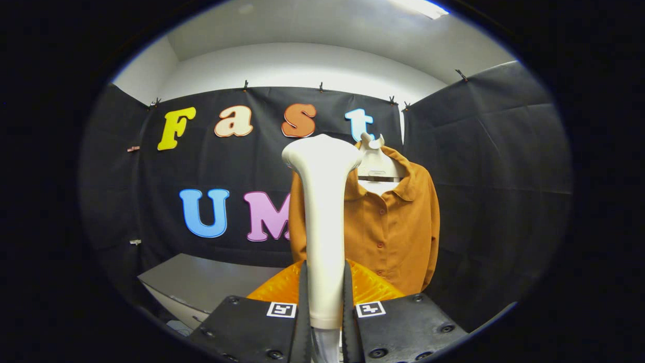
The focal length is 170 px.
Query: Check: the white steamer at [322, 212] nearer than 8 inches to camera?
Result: Yes.
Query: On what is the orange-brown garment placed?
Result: The orange-brown garment is on a white hanger.
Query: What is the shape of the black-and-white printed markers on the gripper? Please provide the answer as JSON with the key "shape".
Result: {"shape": "square"}
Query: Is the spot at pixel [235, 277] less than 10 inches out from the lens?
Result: No.
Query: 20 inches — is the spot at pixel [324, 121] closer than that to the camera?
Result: No.
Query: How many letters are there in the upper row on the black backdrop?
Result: Four letters
